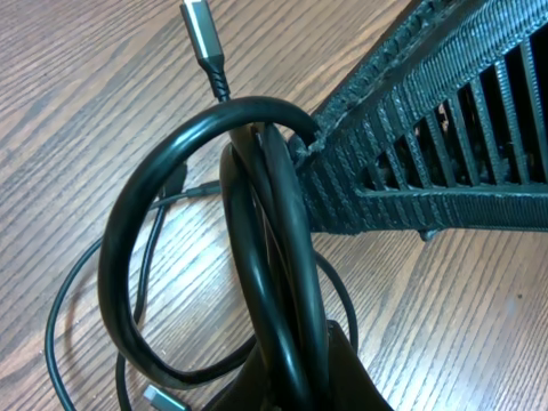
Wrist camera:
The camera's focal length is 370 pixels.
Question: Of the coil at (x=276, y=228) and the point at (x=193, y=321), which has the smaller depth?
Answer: The coil at (x=276, y=228) is closest.

